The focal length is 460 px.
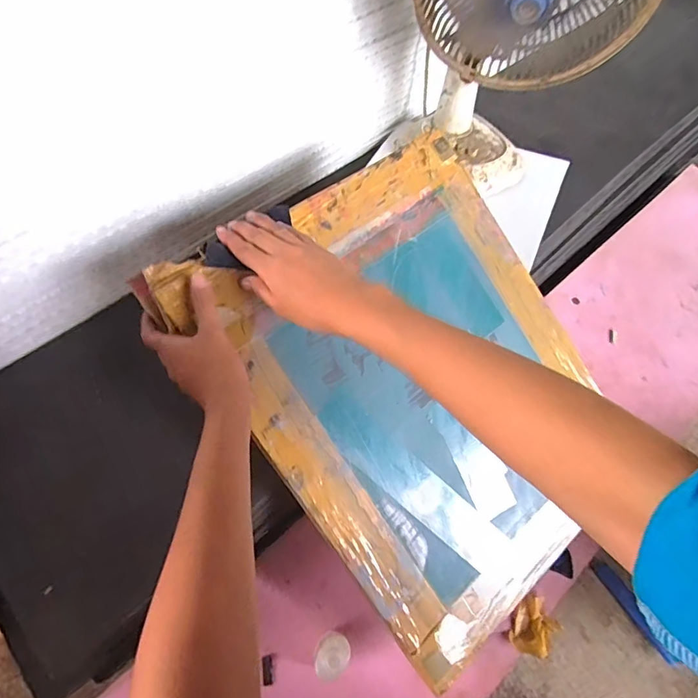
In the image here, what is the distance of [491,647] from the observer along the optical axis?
50.1cm

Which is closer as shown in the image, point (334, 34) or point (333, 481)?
point (333, 481)

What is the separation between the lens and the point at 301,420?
42.0cm

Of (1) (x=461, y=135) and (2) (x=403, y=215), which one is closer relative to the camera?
(2) (x=403, y=215)

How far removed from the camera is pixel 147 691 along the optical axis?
0.211m

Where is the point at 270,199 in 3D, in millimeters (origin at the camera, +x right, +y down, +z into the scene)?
(-106, -203, 624)

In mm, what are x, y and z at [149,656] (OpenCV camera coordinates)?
(-98, 150, 222)

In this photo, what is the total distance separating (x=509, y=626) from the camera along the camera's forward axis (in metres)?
0.516

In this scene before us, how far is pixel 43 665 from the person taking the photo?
0.361 m

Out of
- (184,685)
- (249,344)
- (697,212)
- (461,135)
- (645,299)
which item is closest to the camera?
(184,685)

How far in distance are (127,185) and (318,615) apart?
19.80 inches

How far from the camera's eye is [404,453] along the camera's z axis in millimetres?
452

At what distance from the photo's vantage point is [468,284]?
503 millimetres

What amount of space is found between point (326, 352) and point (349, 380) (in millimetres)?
35

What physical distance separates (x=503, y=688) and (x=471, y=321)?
16.74 inches

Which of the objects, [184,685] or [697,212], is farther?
[697,212]

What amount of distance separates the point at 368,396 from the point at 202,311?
173mm

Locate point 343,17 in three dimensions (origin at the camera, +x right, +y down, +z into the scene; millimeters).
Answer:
(-6, -373, 521)

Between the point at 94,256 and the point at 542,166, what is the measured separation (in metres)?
0.601

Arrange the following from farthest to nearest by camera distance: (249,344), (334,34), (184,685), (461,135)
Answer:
(461,135)
(334,34)
(249,344)
(184,685)

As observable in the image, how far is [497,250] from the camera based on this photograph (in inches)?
20.55

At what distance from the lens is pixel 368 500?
433 mm

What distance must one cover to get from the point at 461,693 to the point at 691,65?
1091 millimetres
